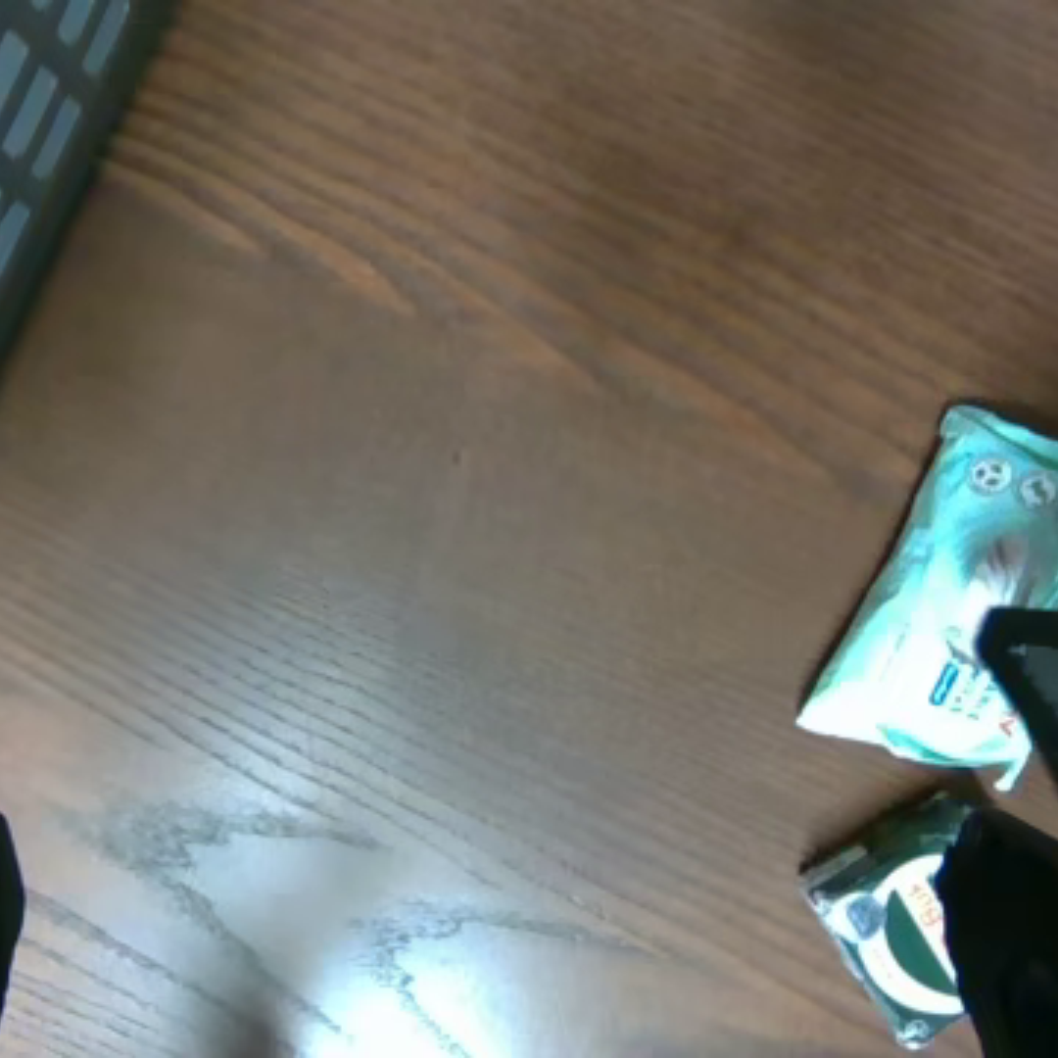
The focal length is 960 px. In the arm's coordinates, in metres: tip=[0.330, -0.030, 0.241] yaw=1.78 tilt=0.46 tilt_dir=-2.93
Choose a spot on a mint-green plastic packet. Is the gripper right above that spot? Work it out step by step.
Mint-green plastic packet: at (1030, 530)
Spot straight below the gripper: (468, 627)
Error right in the picture ≈ 0.185 m
Error up in the picture ≈ 0.036 m
Picture right, in the arm's axes = (cos(yaw), sin(yaw)) = (cos(1.78), sin(1.78)) = (-0.208, 0.978)
Picture up, in the arm's axes = (-sin(yaw), cos(yaw)) = (-0.978, -0.208)
Move = error right × picture right + error up × picture up = 0.185 × (-0.208, 0.978) + 0.036 × (-0.978, -0.208) = (-0.074, 0.173) m
Goal = tip + move = (0.330, -0.030) + (-0.074, 0.173) = (0.256, 0.143) m
Length of the move = √((-0.074)² + 0.173²) = 0.188 m
Lined up (within 0.02 m)? 0.188 ≥ 0.02, so no
